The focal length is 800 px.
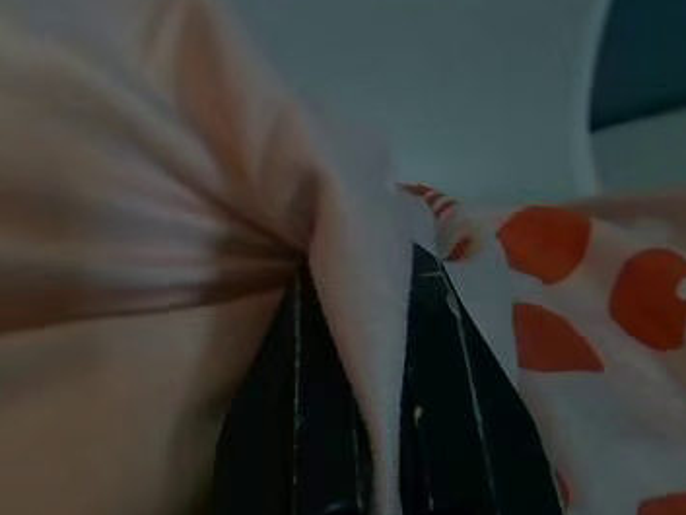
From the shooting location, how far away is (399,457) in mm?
73

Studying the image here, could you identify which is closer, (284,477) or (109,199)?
(284,477)

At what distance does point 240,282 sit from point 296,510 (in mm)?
39

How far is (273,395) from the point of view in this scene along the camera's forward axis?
76mm

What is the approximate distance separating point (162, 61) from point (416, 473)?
0.219 ft

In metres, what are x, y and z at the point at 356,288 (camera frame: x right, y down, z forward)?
(0.001, 0.003, 0.079)

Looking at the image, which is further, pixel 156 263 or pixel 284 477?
pixel 156 263

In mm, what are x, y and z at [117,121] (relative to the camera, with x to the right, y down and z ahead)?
(-29, -17, 99)

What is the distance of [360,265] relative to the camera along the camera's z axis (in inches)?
3.19

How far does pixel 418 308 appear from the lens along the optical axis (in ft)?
0.276

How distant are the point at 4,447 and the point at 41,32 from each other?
5.1cm

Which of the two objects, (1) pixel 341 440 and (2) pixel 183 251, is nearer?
(1) pixel 341 440

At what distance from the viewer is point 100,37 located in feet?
0.344

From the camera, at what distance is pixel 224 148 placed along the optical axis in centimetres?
10.2

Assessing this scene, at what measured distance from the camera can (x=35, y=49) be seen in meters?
0.096

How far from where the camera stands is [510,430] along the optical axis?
7.5 cm

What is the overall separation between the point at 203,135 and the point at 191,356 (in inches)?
1.15

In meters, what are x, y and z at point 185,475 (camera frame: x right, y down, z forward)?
(-0.017, 0.023, 0.087)

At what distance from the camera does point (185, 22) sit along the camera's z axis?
0.365 ft

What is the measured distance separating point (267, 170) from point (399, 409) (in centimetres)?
3.7

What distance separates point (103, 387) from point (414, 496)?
39mm
